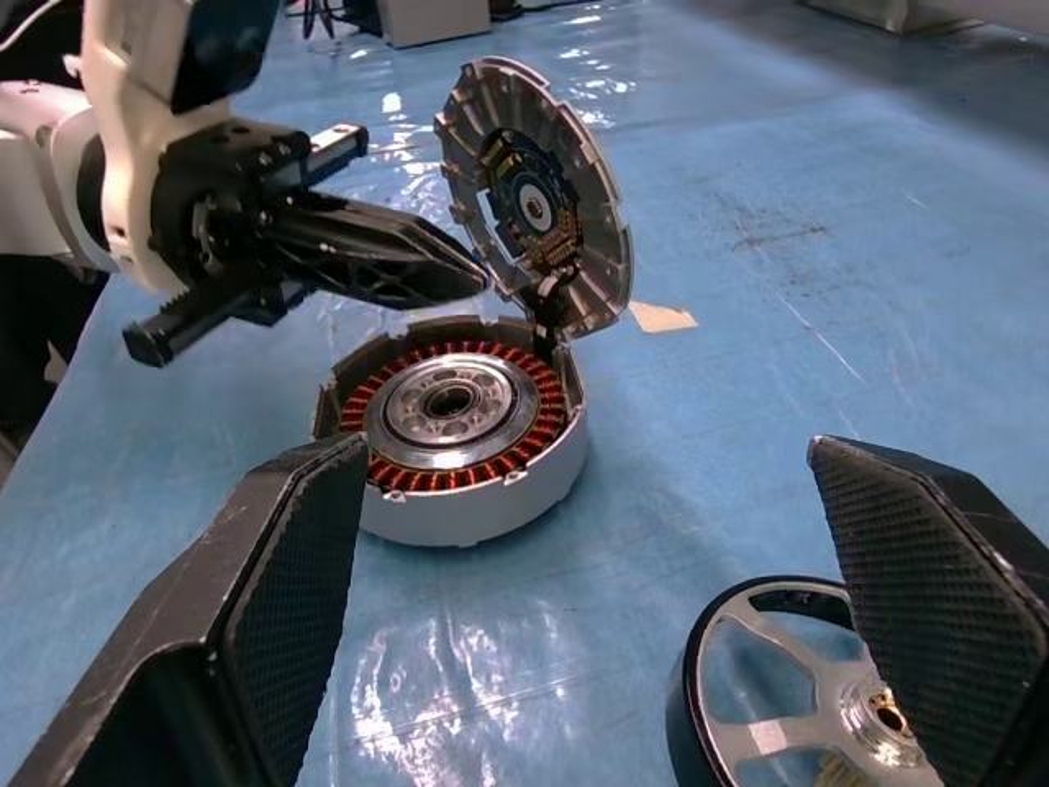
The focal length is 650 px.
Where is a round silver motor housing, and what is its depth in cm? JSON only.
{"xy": [471, 515], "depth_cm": 19.0}
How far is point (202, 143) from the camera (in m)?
0.197
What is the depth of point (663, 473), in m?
0.225
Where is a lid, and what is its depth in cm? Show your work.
Position in the image: (526, 171)
Endpoints: (461, 79), (614, 322)
Apparent size = √((614 − 461)² + (322 − 79)²) = 287 px
Actual size ≈ 8.7 cm
Depth = focal length × actual size ÷ apparent size = 650 × 8.7 ÷ 287 = 19.7 cm
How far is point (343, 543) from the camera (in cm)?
8.8
